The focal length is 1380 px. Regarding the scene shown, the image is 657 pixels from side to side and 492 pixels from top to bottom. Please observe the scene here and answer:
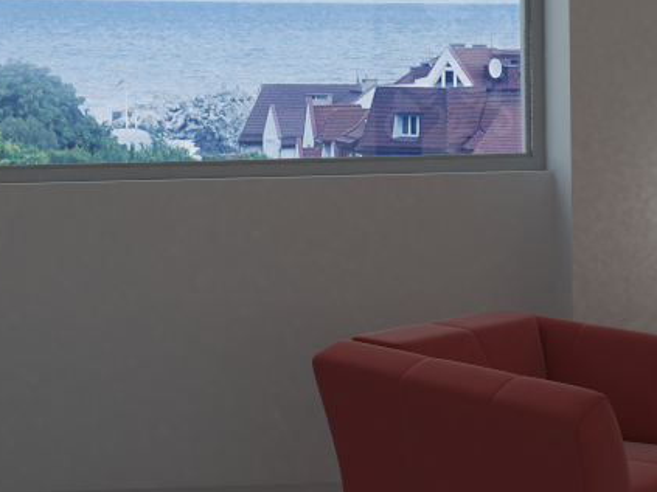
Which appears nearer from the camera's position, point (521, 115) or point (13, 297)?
point (13, 297)

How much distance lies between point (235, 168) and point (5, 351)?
45.2 inches

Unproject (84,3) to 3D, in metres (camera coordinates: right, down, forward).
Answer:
(-0.95, -0.95, 5.30)

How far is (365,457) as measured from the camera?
4229 millimetres

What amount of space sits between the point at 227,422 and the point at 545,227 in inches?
57.5

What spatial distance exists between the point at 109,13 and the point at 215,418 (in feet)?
5.38

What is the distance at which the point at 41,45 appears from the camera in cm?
529

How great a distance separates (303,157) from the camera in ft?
18.0

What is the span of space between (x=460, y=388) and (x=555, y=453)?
0.33m

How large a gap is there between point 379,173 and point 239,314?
79cm

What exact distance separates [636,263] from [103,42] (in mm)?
2204

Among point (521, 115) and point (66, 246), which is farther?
point (521, 115)

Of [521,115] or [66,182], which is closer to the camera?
[66,182]

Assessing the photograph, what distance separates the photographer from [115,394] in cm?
533

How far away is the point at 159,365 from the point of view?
5.35 m

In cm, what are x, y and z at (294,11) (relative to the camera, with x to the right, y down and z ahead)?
(-13, -93, 544)

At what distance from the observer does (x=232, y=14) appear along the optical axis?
540 cm

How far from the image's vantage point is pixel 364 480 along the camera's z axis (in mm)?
4250

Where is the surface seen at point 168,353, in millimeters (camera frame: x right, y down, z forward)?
(-621, 417, 5346)

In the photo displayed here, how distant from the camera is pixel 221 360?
5383 millimetres

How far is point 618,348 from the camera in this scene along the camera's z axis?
469cm
